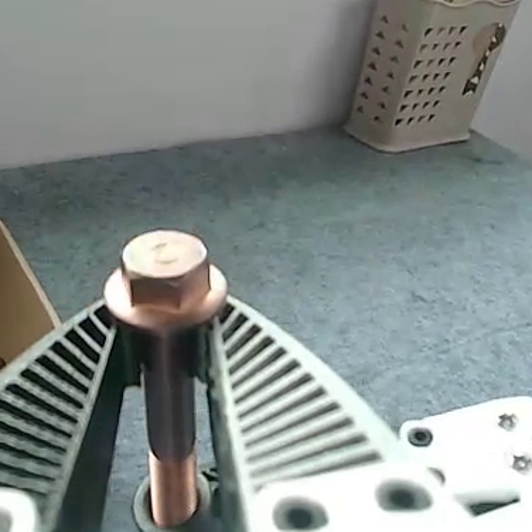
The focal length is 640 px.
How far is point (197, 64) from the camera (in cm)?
57.7
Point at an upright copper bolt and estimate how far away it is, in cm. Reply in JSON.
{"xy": [171, 439], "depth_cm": 12.8}
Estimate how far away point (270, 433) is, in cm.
8.8
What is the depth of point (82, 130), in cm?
55.3
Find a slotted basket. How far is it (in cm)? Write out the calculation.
Position in the image: (437, 47)
Opposite edges: (411, 149), (447, 3)
Span in the image = √((447 − 411)² + (149 − 3)²) = 150 px
Physical span ≈ 15.4 cm
Depth = focal length × physical span / span in the image = 640 × 15.4 / 150 = 65.7 cm
